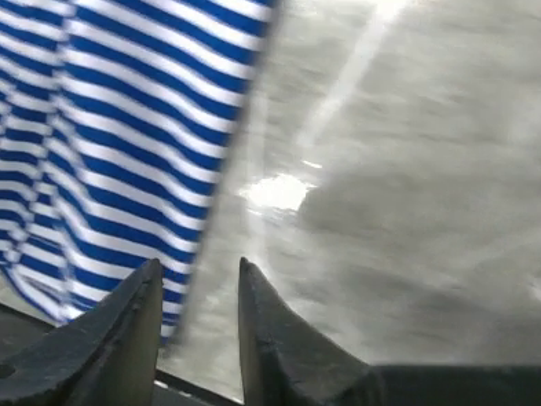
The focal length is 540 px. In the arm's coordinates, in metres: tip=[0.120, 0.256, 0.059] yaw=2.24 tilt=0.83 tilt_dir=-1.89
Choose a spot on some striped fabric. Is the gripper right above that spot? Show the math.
Striped fabric: at (94, 13)
Going straight down, the gripper lands at: (278, 235)
Gap right in the image ~ -0.065 m
Gap up in the image ~ 0.078 m
Image right, in the arm's axes = (cos(yaw), sin(yaw)) = (cos(2.24), sin(2.24)) = (-0.620, 0.784)
Image up, in the arm's axes = (-sin(yaw), cos(yaw)) = (-0.784, -0.620)
Move = gap right * image right + gap up * image up = -0.065 * (-0.620, 0.784) + 0.078 * (-0.784, -0.620) = (-0.021, -0.099) m
Target = tip + move = (0.120, 0.256) + (-0.021, -0.099) = (0.099, 0.157) m
Distance to move = sqrt((-0.021)**2 + (-0.099)**2) = 0.101 m
Lined up (within 0.02 m)? 0.101 >= 0.02, so no
